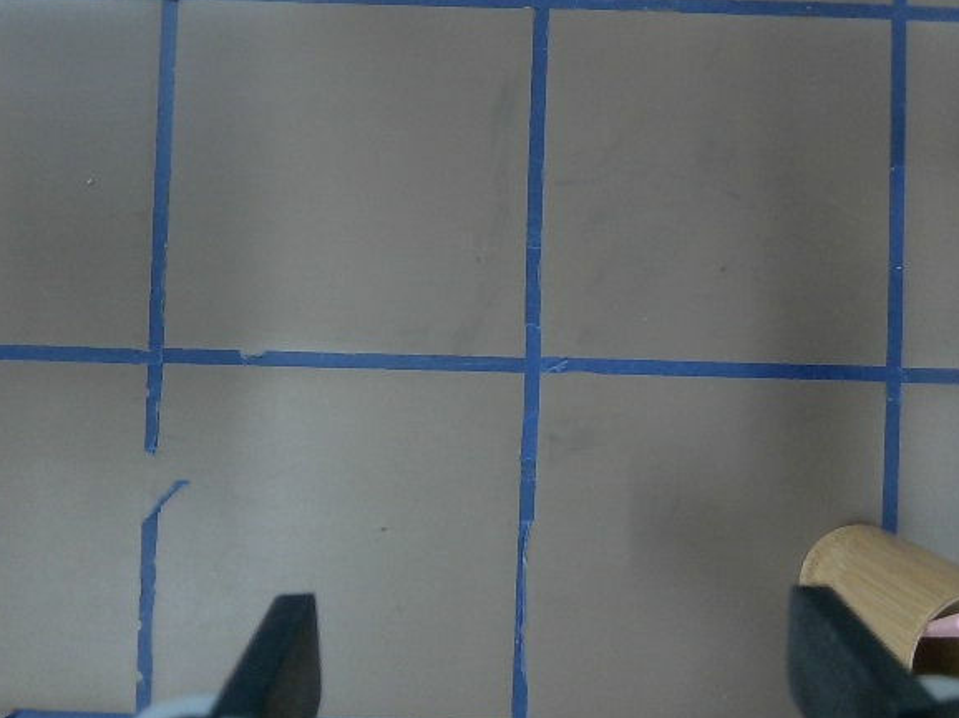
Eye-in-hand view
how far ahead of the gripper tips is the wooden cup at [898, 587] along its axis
around 23.9 cm
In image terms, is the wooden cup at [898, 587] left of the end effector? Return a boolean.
false
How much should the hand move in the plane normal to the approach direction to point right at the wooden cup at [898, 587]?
20.4 cm to the right and 10.4 cm down
